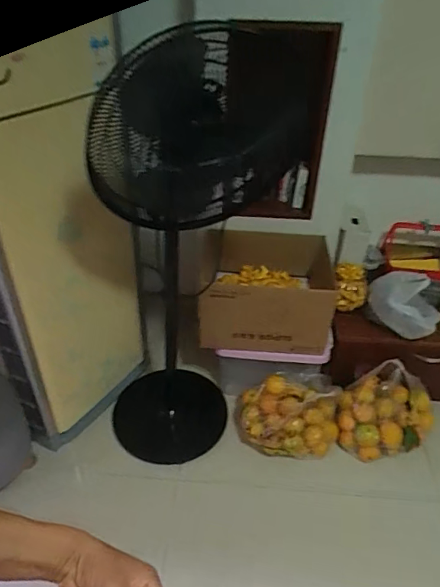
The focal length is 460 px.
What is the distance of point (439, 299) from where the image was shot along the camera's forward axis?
1.631m

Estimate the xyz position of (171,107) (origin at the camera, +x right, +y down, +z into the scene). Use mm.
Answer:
(-106, -402, 1006)

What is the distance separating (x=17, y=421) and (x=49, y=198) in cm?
78.2

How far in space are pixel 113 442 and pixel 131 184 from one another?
2.923ft

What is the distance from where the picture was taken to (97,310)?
135.7 centimetres

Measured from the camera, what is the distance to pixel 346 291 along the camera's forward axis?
1558 millimetres

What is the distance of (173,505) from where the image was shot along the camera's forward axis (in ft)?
4.720

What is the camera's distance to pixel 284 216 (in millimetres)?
1570

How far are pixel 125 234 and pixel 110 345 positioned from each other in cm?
39.8

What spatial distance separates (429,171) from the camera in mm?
1548

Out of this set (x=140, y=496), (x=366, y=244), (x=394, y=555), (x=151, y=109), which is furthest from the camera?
(x=366, y=244)

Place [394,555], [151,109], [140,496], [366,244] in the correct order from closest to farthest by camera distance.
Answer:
[151,109], [394,555], [140,496], [366,244]

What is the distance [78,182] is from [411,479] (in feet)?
4.143

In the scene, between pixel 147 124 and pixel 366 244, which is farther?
pixel 366 244

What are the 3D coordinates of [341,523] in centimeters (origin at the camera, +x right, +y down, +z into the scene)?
(36.0, 68.0, 137.1)

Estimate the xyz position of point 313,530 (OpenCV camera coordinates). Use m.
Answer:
(0.279, 0.704, 1.377)

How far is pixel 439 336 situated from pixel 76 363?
116.4 centimetres

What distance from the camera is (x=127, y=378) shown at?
160.5cm

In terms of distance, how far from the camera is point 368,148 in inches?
57.27

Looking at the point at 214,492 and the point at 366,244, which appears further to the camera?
the point at 366,244

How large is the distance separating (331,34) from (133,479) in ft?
4.500

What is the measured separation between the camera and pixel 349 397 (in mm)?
1496

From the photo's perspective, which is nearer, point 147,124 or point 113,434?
point 147,124
